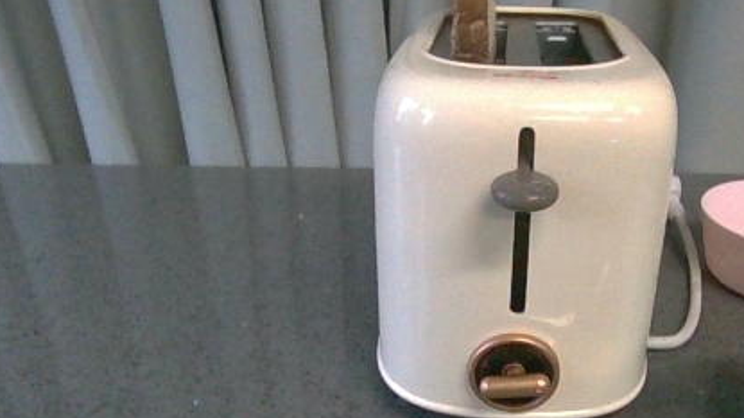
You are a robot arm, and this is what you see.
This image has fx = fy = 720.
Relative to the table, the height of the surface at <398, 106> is 153 mm.
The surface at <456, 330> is 68 mm above the table.
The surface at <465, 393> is 39 mm above the table.
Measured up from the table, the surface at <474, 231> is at 110 mm.
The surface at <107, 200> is 0 mm above the table.
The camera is 220 mm above the table.
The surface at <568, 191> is 127 mm above the table.
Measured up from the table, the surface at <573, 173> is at 133 mm.
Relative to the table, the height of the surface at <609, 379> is 43 mm.
